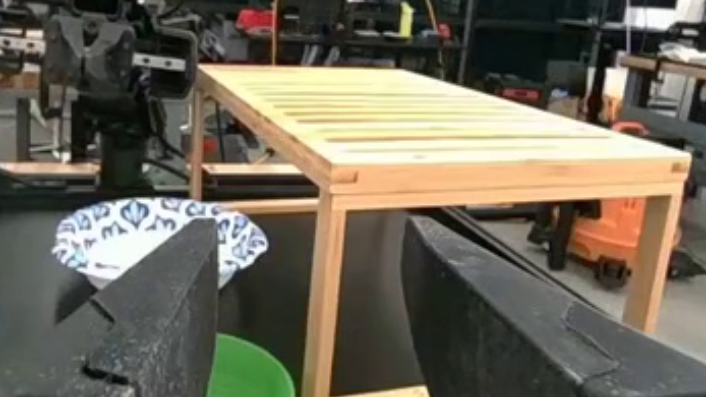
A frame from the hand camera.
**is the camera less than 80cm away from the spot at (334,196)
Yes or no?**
yes

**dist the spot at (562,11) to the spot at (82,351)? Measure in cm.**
About 541.5cm.

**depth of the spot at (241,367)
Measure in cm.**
About 41.0cm from the camera.

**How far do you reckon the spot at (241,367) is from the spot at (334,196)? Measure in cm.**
Roughly 12.5cm in a straight line.

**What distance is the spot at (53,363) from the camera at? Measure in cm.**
Depth: 6.0cm.

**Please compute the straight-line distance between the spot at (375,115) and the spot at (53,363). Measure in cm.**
I get 44.9cm.

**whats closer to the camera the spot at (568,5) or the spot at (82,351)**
The spot at (82,351) is closest.

